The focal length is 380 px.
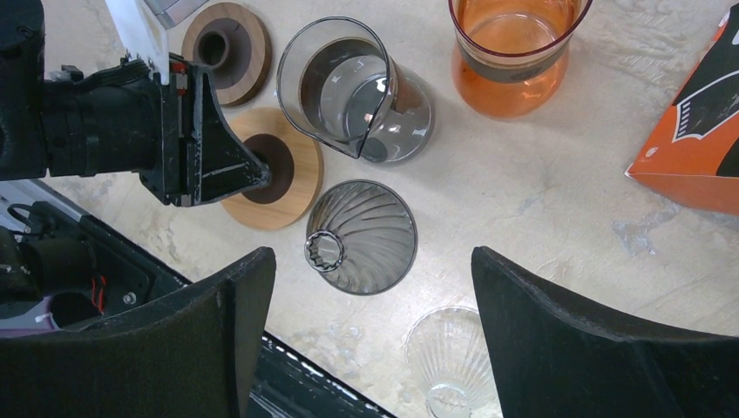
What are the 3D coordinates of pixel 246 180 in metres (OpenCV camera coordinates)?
(-0.111, -0.029, 0.322)

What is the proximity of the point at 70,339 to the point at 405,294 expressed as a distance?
31.0cm

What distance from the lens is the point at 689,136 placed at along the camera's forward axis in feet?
0.774

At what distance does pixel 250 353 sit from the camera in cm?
12.1

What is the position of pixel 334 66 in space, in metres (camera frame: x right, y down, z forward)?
(-0.030, -0.103, 0.263)

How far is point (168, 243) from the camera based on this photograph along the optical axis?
424 mm

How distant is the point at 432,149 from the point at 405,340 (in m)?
0.178

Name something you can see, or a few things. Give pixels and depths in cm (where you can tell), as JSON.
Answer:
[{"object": "grey cone", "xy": [369, 222], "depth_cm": 35.1}, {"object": "clear cone", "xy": [444, 357]}]

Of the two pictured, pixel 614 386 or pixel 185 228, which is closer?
pixel 614 386

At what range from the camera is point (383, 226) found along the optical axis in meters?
0.348

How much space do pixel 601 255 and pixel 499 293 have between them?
0.764ft

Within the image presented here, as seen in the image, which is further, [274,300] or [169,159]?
[274,300]

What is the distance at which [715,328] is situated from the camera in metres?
0.283

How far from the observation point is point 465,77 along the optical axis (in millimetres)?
312

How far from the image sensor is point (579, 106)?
300 mm

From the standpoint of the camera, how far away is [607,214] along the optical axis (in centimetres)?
29.9

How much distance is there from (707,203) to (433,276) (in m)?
0.201

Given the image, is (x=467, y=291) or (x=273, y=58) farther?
(x=273, y=58)
